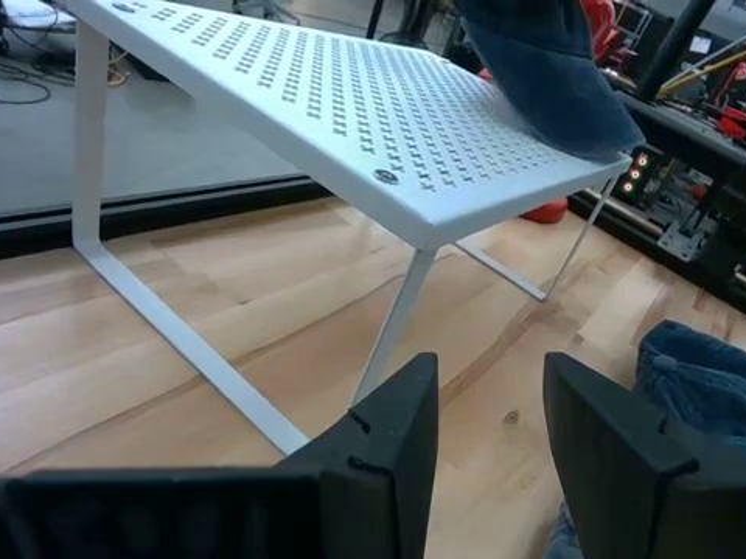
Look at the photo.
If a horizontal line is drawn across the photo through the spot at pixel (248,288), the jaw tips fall below it.
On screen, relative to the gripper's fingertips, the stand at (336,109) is higher.
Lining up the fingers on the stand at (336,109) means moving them 60 millimetres to the left and 52 millimetres up.
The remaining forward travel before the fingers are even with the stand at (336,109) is 142 millimetres.
